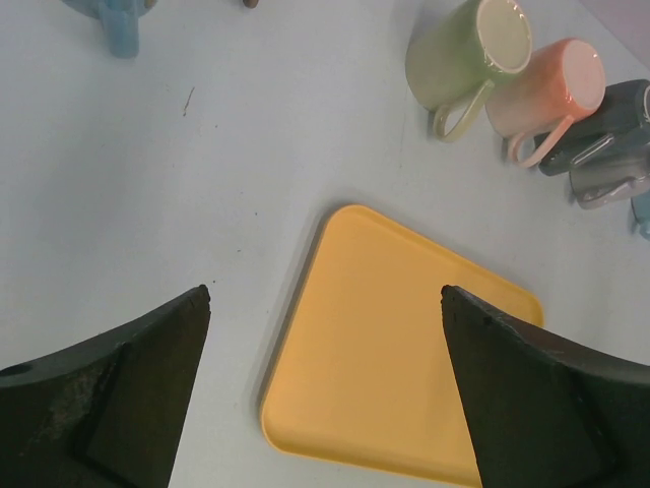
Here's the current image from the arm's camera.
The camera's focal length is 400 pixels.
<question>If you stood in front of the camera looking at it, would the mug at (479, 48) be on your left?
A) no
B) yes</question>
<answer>B)</answer>
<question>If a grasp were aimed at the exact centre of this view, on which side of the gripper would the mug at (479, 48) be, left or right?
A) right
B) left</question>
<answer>A)</answer>
